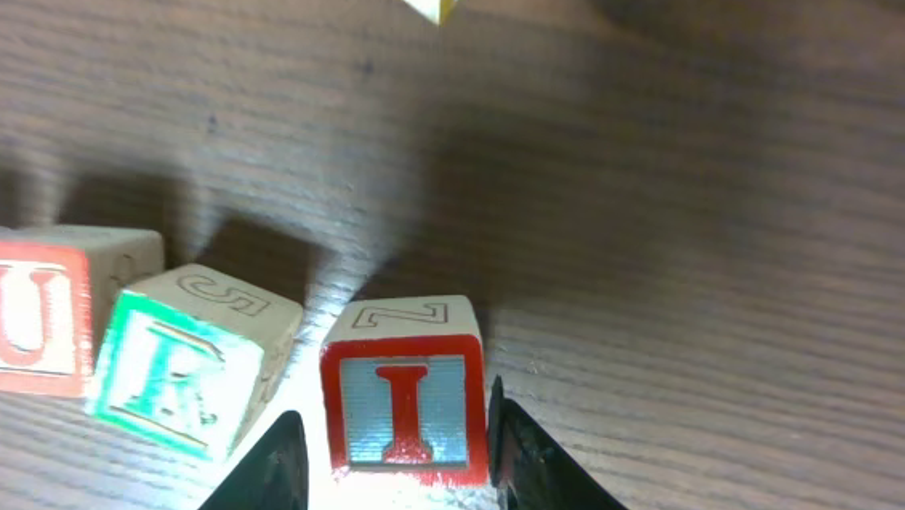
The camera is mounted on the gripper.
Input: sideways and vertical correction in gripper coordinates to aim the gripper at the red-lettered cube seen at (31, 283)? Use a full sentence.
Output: The sideways and vertical offset from the gripper's axis to the red-lettered cube seen at (31, 283) is 6.8 cm to the left and 2.6 cm up.
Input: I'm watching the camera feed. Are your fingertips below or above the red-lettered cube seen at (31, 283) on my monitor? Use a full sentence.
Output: The fingertips appear below the red-lettered cube seen at (31, 283) in the picture.
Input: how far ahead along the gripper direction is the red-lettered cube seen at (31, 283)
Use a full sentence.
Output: The forward offset of the red-lettered cube seen at (31, 283) from the gripper's fingertips along the gripper's pointing direction is 1.6 cm.
